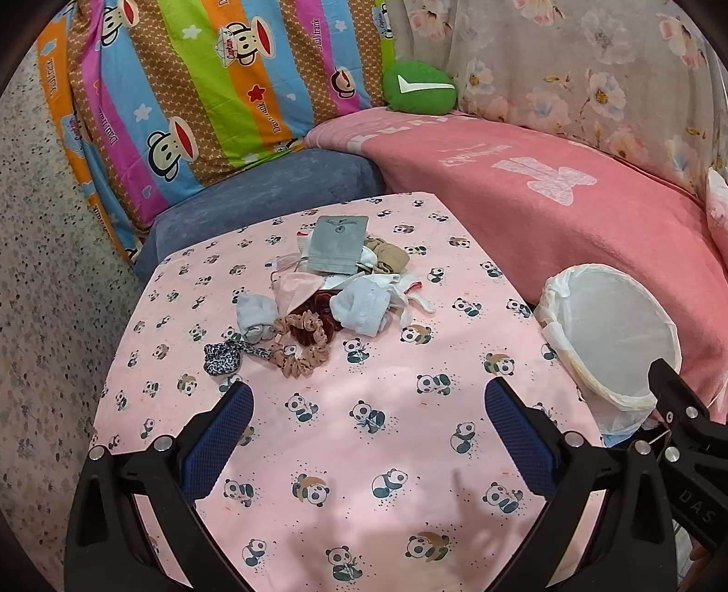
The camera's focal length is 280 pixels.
Input: nearer the camera? point [386, 139] or point [387, 104]
Output: point [386, 139]
Input: What's the depth to point [413, 298] (centimetres)? Number only.
Output: 34.5
Input: Where along the depth axis is point [450, 417], counting from the camera (centimetres)? Number only.
Output: 24.6
Input: Looking at this photo, what's the depth of point [157, 267] (centimetres)? Number only.
Output: 55.8
